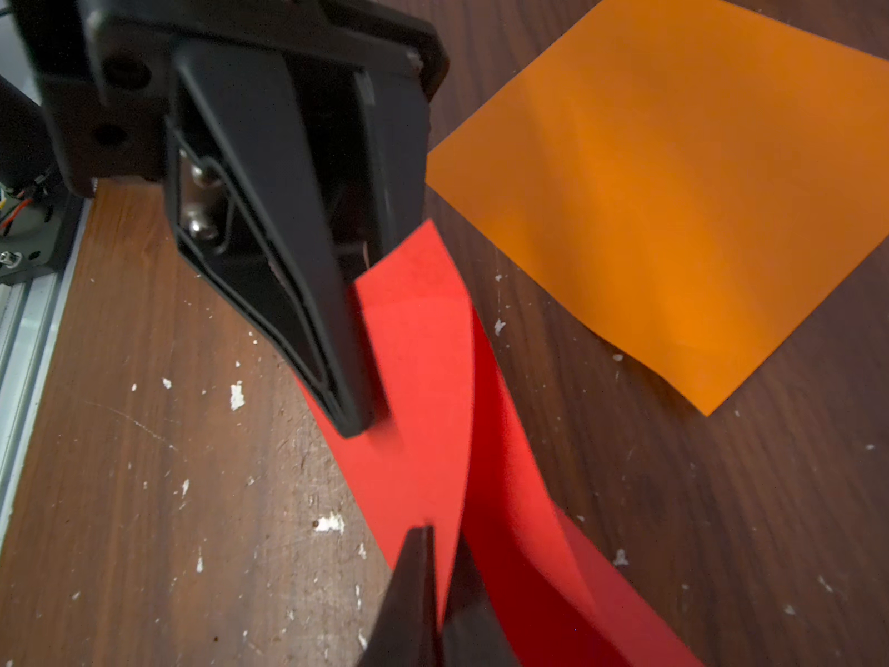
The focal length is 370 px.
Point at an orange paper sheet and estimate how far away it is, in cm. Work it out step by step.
Pixel: (695, 163)
Opposite edges: (556, 298), (815, 36)
Apparent size = sqrt((815 - 556)^2 + (298 - 36)^2) = 368 px
Real size: about 19.4 cm
Depth = focal length * real size / apparent size = 370 * 19.4 / 368 = 19.5 cm
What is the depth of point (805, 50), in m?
0.195
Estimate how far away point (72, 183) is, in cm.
10.2
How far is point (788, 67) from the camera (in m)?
0.194
